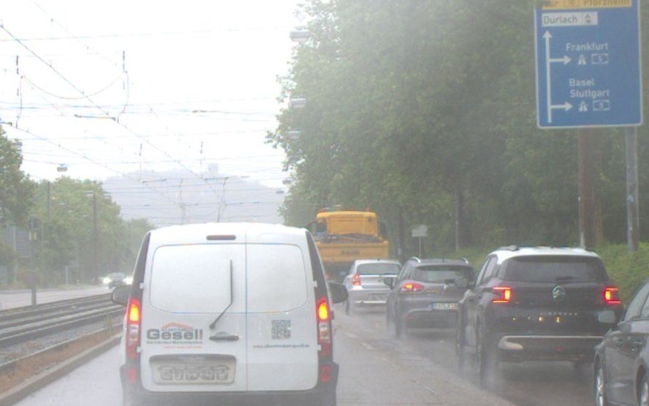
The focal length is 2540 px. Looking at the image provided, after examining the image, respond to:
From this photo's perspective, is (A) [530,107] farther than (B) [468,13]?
No

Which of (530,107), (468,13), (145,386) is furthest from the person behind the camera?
(468,13)

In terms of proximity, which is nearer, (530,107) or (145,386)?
(145,386)

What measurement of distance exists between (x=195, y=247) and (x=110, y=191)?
78 centimetres

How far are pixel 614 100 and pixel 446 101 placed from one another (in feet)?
37.6

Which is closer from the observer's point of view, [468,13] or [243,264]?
[243,264]

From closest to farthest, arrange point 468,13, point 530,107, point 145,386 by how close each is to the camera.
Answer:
point 145,386
point 530,107
point 468,13

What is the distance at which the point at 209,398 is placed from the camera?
19357 mm

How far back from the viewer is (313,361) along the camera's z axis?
19335 mm

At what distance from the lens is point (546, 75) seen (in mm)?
63556

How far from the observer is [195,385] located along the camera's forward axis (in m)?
19.3

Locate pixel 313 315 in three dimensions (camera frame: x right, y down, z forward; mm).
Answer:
(-85, 851, 19403)

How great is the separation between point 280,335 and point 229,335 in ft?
1.27

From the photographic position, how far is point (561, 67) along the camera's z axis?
63534 mm

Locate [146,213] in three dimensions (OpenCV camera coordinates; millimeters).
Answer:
(-1368, 76, 19393)

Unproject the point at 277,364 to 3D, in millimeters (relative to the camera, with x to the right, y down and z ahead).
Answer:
(-359, 1229, 19350)

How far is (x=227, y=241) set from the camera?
19.4 m

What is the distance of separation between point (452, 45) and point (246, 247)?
2197 inches

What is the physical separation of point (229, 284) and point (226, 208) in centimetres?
59

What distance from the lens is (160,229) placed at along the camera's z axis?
19444mm

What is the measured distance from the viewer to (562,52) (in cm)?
6353

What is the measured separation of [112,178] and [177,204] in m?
0.59

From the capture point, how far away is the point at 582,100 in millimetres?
63464
